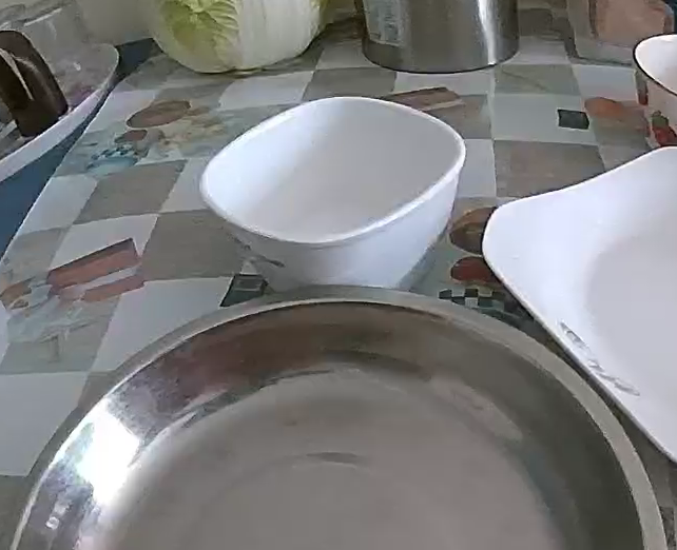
[INFO] depth to pixel <134, 51>: 0.63 meters
[INFO] distance from camera to pixel <166, 86>: 0.54 meters
[INFO] pixel <10, 279> camera distance: 0.38 meters
[INFO] pixel <498, 334> observed depth: 0.24 meters
[INFO] pixel <401, 515> compared to pixel <619, 176>, nearer: Pixel <401, 515>
[INFO] distance camera to pixel <112, 456>: 0.25 meters
